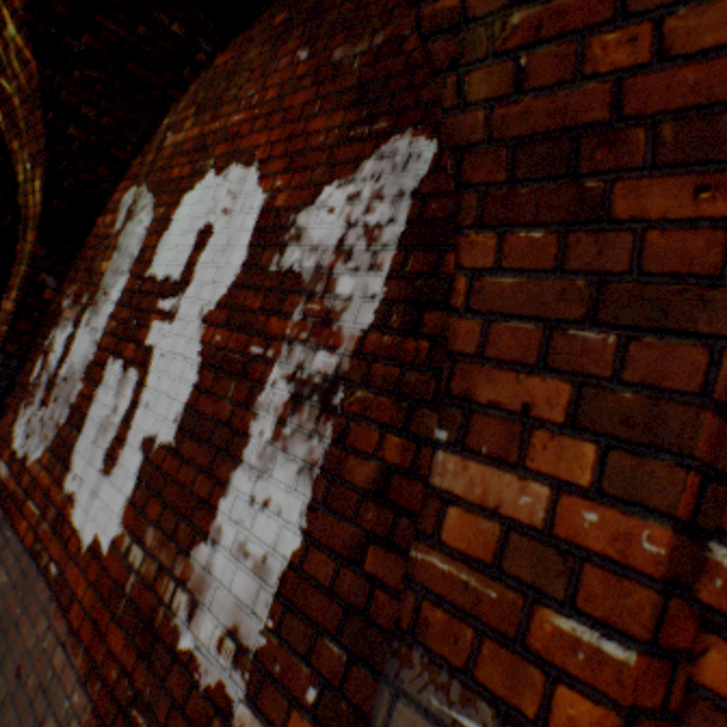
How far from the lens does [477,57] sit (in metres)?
1.48

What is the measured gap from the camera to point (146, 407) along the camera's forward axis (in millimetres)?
3248

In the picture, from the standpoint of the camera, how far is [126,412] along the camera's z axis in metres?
3.40

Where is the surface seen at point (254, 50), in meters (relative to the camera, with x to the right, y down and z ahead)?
(-0.64, -1.84, 3.83)

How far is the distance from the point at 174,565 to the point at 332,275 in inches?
46.9

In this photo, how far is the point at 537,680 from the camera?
120 cm

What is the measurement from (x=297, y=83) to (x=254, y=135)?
0.36m

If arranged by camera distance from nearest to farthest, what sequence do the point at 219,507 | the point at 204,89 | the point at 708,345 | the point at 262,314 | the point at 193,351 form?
the point at 708,345
the point at 219,507
the point at 262,314
the point at 193,351
the point at 204,89

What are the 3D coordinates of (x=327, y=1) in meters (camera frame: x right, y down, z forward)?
(-0.18, -1.84, 3.28)

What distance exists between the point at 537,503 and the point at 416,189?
1.26 m

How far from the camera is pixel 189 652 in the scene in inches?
92.3

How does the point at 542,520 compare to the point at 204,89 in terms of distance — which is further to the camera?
the point at 204,89

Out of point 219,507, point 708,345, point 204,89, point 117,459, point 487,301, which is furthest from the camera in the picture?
point 204,89

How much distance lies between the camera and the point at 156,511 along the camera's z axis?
111 inches

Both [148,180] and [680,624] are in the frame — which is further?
[148,180]

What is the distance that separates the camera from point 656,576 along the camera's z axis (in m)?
1.09

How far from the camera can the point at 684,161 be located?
1.13 metres

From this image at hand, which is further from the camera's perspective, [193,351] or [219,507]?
[193,351]

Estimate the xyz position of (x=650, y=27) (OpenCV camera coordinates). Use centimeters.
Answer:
(50, -59, 116)

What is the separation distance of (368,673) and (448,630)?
49 centimetres

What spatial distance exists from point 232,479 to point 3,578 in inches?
86.2

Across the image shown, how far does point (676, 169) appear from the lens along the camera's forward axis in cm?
114

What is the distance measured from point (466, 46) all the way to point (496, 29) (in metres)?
0.09
